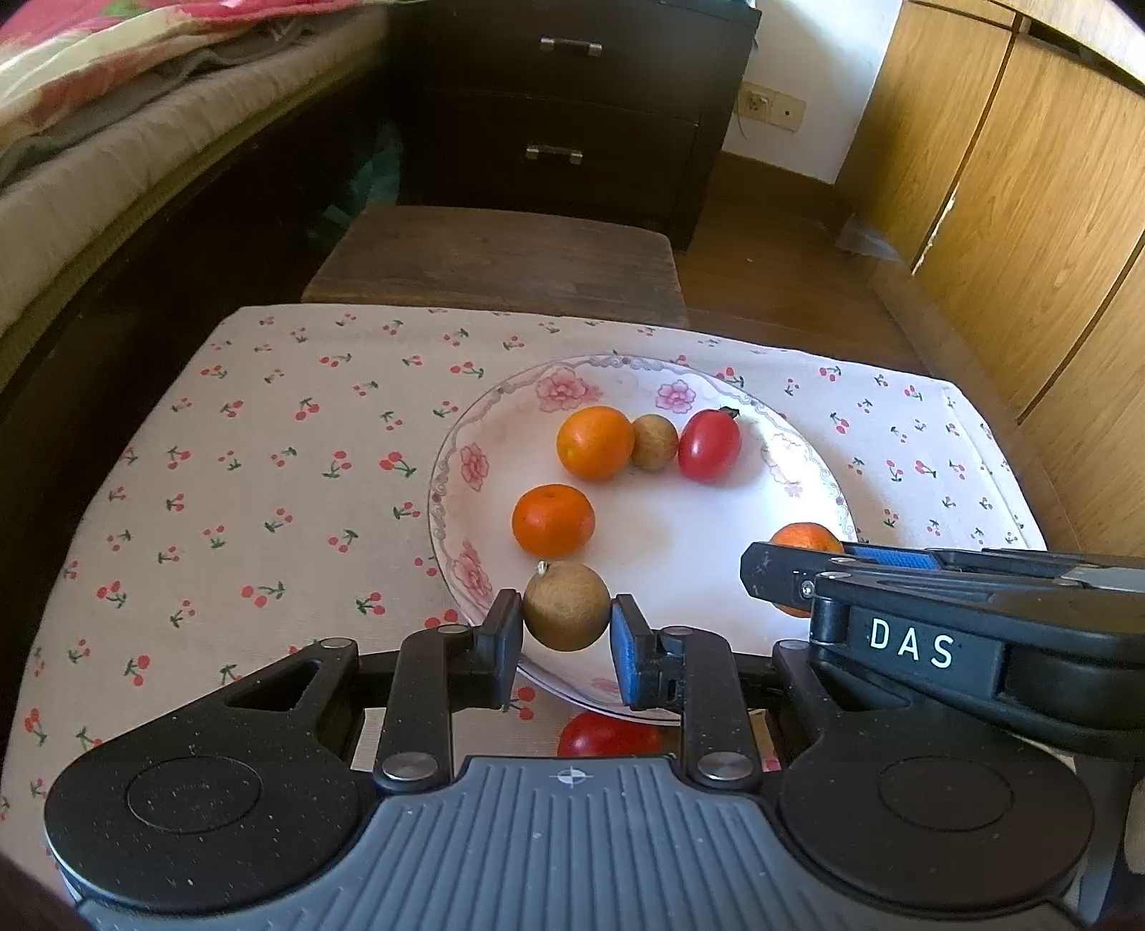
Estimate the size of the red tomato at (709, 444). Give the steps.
True size ≈ 3.5 cm
Edge pixels: (705, 410), (714, 481)
Apparent size = √((714 − 705)² + (481 − 410)²) = 72 px
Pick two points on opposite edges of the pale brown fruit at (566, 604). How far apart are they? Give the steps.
True size ≈ 2.6 cm
Edge pixels: (566, 561), (566, 651)
Apparent size = 651 − 561 = 90 px
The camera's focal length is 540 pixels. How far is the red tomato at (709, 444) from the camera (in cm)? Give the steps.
Distance from the camera = focal length × true size / apparent size = 540 × 3.5 / 72 = 26.2 cm
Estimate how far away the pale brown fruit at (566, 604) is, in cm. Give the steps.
Distance from the camera = focal length × true size / apparent size = 540 × 2.6 / 90 = 15.6 cm
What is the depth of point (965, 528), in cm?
27.5
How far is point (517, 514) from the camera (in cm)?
21.5
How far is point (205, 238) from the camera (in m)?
0.319
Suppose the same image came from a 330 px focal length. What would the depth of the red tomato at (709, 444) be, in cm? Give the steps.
Distance from the camera = focal length × true size / apparent size = 330 × 3.5 / 72 = 16.0 cm
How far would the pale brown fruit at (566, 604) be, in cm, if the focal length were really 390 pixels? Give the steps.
Distance from the camera = focal length × true size / apparent size = 390 × 2.6 / 90 = 11.3 cm
